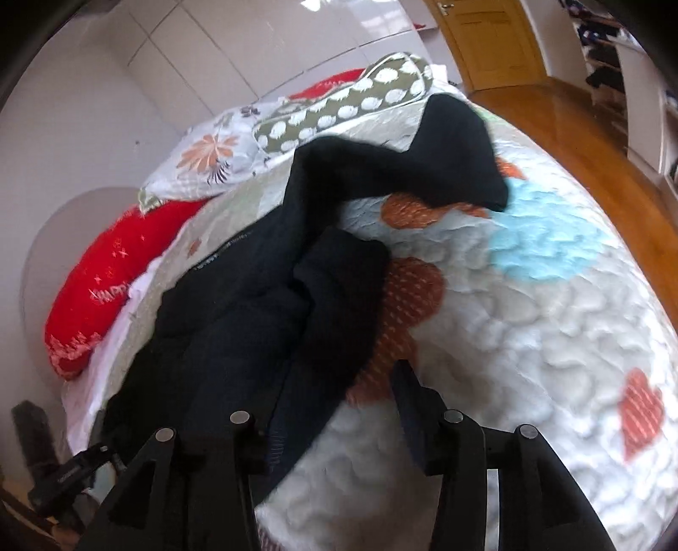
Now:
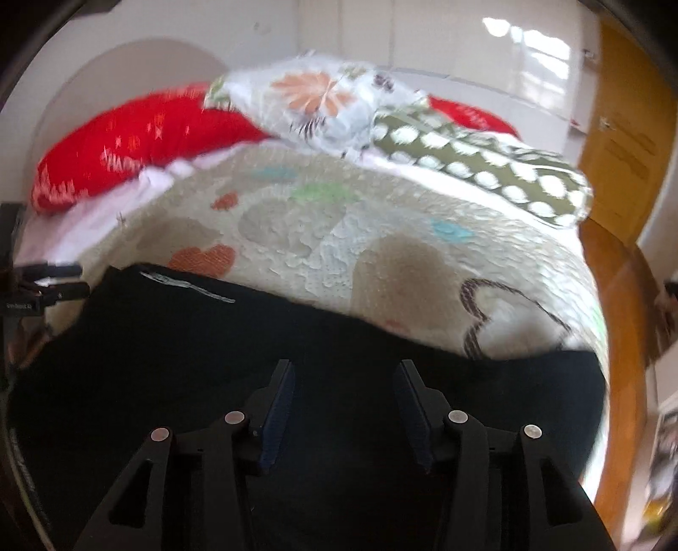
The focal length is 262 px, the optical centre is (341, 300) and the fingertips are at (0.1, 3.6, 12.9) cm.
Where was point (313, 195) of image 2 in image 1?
[242, 200]
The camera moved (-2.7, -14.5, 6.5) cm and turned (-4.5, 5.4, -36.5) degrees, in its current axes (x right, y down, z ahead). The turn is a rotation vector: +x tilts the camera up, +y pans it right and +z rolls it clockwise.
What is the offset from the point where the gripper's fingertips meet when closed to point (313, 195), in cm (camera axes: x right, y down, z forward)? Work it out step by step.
Match in image 1: (242, 200)
Lens distortion: too large to triangulate
Estimated depth ≈ 31.4 cm
Right of the camera ≈ -3.5 cm
Down from the camera ≈ -13.4 cm
From the fingertips = (right, down, depth) − fingertips = (-3.5, -13.4, 31.4) − (0.1, 3.6, 12.9) = (-3.6, -17.0, 18.5) cm
Would the fingertips close on that exact spot? no
